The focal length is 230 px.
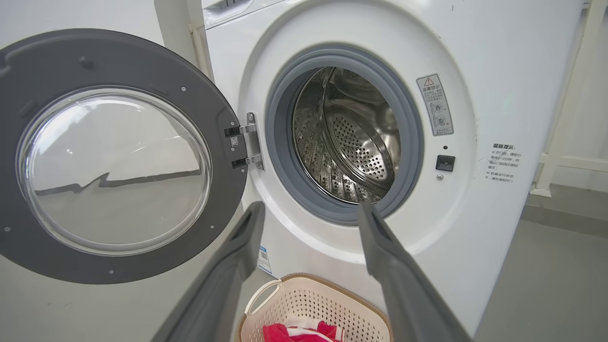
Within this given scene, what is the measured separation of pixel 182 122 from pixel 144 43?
0.473ft

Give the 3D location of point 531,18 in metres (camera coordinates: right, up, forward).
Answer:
(0.239, 0.179, 0.220)

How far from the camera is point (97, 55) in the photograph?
14.65 inches

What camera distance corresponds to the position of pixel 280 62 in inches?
18.00

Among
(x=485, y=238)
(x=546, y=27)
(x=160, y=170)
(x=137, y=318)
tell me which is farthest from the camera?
(x=137, y=318)

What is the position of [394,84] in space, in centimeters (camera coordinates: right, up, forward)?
(14.0, 16.0, 34.4)

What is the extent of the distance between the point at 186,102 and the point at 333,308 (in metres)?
0.588

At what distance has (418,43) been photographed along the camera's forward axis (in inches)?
11.99

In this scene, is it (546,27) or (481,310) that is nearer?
(546,27)

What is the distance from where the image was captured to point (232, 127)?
1.766ft

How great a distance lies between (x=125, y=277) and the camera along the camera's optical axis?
49.4cm

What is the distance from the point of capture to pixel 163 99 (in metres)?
0.441

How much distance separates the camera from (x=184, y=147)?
470 mm

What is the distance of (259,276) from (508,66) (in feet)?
2.673

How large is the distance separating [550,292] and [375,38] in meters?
0.887

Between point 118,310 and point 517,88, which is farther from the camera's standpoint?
point 118,310

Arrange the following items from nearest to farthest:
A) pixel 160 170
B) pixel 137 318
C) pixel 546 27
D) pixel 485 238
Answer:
pixel 546 27 → pixel 485 238 → pixel 160 170 → pixel 137 318

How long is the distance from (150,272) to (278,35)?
0.569 m

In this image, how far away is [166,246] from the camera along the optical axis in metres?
0.517

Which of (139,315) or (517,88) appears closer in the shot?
(517,88)

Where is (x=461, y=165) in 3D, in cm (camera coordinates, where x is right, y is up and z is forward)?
(23.3, 3.7, 32.9)

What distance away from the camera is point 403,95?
0.343 m

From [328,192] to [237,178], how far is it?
0.793 feet
